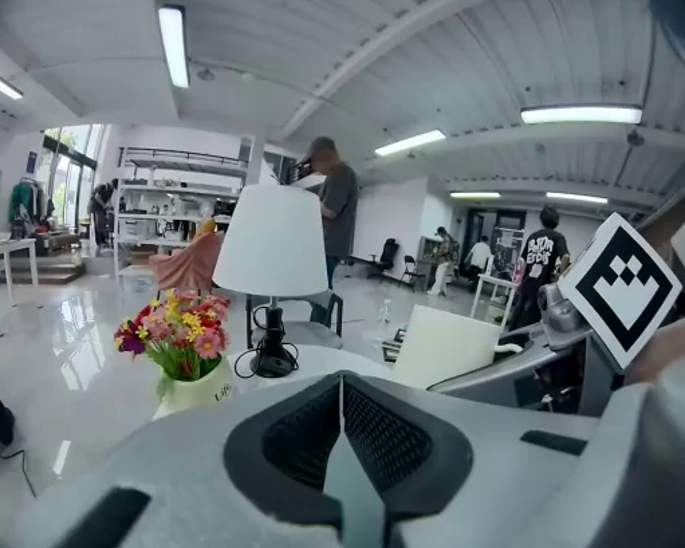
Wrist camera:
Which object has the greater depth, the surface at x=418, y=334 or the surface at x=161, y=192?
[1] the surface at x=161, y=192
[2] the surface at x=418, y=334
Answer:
1
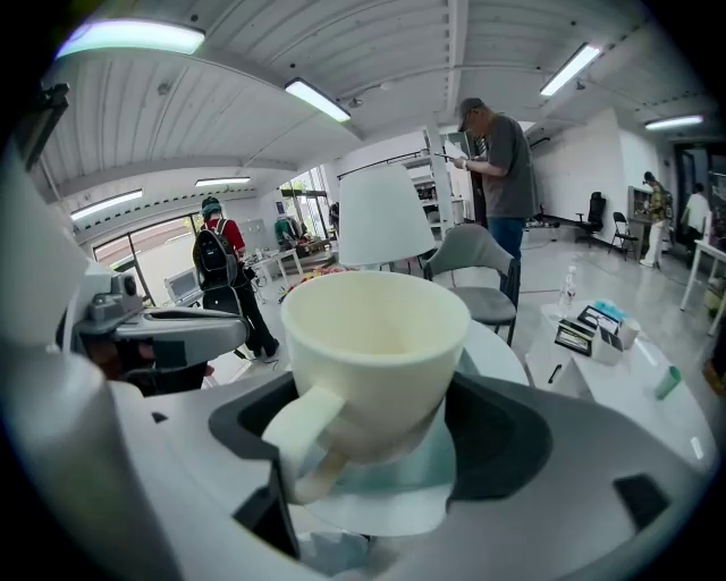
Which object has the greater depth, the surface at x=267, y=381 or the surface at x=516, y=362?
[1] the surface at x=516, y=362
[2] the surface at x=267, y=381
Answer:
1
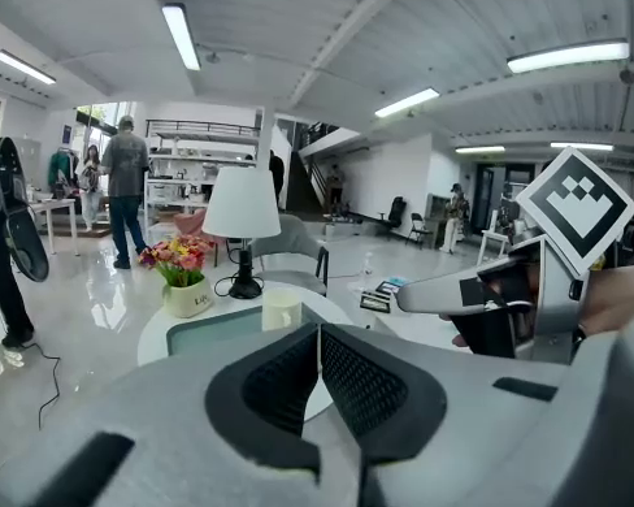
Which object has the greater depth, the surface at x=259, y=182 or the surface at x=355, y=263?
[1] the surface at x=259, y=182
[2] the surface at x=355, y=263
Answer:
2
